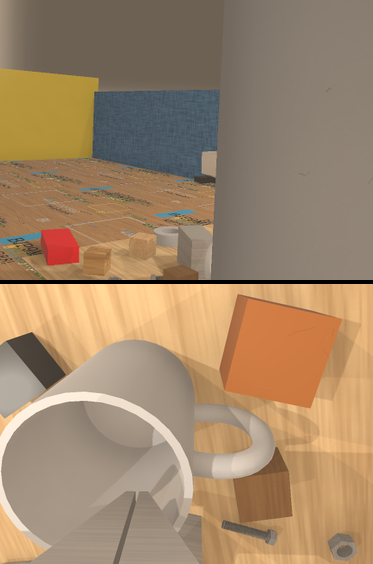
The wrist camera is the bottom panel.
[INFO] which nearer the nut located at column 344, row 551 vs the cube located at column 15, row 373: The cube.
[INFO] which nearer the point at column 281, row 337 vs the point at column 118, row 481: The point at column 281, row 337.
[INFO] which nearer the bolt located at column 251, row 531 vs the block located at column 277, row 350: The block.
[INFO] which nearer the point at column 7, row 442 vs the mug located at column 114, row 443: The point at column 7, row 442.
